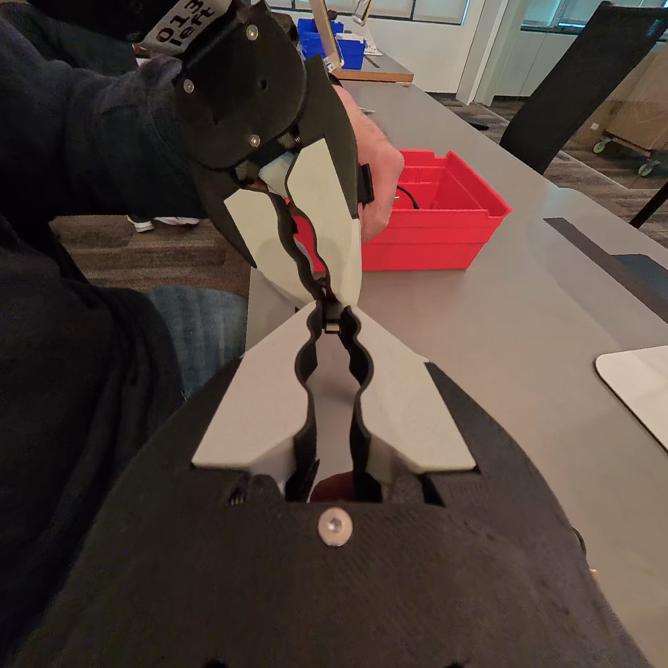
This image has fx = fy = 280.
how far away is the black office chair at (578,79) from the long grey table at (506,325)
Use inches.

44.9 inches

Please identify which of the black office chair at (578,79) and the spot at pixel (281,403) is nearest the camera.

the spot at pixel (281,403)

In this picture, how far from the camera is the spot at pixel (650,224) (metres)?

2.079 metres

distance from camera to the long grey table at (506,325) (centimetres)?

37.3 centimetres

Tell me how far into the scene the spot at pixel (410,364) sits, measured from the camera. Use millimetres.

94 millimetres

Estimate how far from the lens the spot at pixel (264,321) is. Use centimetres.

35.0 centimetres

